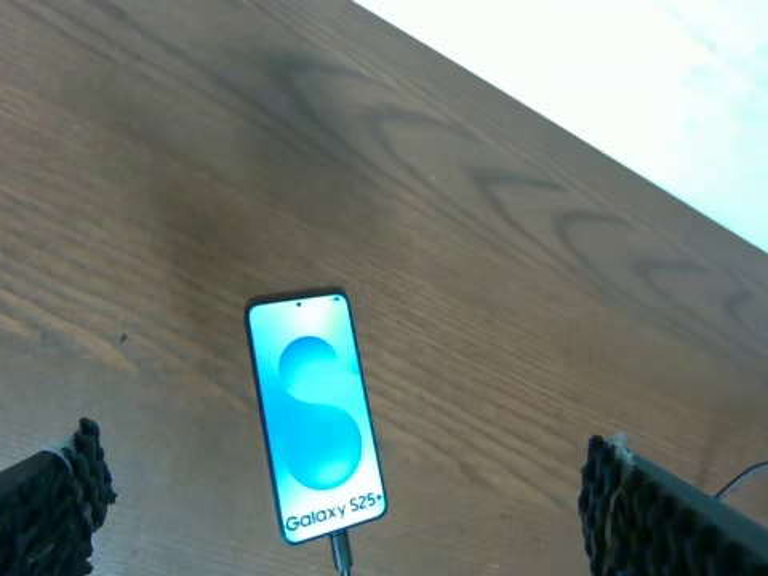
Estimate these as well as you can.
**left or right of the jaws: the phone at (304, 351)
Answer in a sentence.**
With respect to the fingers, the phone at (304, 351) is located on the left.

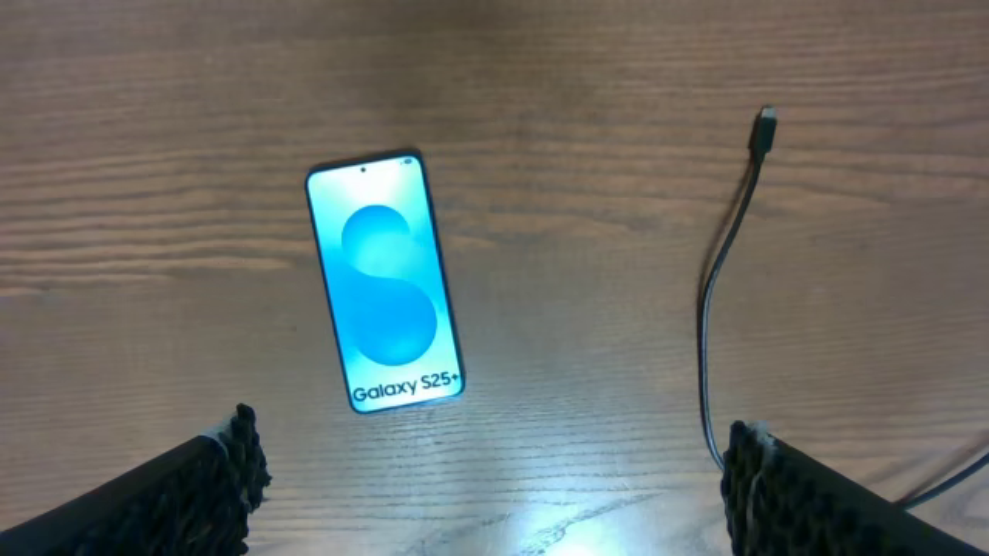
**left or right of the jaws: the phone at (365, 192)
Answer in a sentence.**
With respect to the fingers, the phone at (365, 192) is located on the left.

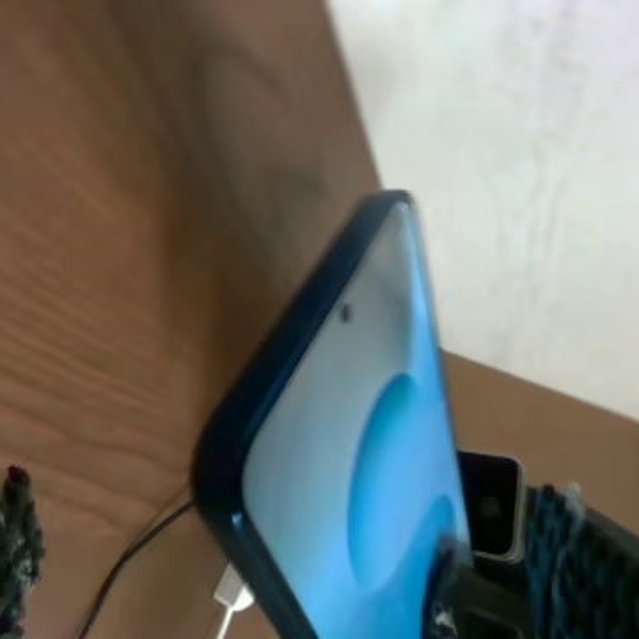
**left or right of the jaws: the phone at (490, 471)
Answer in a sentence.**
With respect to the fingers, the phone at (490, 471) is located on the right.

